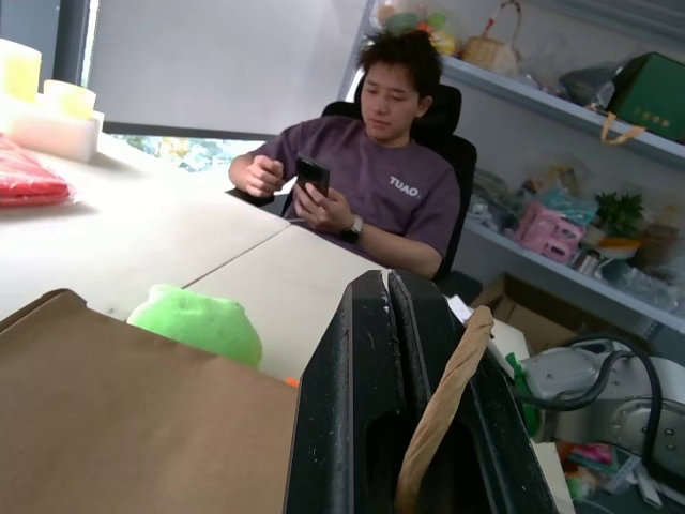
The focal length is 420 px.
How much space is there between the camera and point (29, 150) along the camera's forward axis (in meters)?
0.564

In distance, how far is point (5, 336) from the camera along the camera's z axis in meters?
0.206

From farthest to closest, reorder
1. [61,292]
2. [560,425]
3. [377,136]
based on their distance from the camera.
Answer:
1. [377,136]
2. [560,425]
3. [61,292]

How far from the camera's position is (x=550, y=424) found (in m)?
0.308

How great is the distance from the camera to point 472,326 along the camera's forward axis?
0.226 feet

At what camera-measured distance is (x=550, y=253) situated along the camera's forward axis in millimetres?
1440

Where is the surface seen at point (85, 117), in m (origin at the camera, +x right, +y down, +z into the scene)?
(-0.368, -0.202, 0.595)

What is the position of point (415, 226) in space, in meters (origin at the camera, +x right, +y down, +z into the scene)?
(0.183, -0.079, 1.048)

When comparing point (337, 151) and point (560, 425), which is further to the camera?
point (337, 151)

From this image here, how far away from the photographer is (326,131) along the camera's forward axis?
1.154 meters

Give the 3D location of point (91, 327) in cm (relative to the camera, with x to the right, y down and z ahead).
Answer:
(-14.0, 3.9, 23.3)

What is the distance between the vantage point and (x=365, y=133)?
1.137 meters

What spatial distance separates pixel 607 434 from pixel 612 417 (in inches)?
0.54

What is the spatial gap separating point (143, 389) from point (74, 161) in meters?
0.518

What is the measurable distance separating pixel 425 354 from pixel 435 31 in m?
1.570

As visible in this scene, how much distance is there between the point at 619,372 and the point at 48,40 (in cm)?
108.8

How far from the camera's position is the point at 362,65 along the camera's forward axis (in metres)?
1.069

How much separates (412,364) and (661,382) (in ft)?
1.031

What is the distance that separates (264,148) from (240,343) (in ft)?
3.061

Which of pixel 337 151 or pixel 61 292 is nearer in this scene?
pixel 61 292

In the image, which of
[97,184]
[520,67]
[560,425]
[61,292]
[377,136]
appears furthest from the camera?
[520,67]

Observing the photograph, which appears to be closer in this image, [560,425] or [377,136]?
[560,425]

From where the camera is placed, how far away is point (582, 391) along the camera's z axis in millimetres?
301
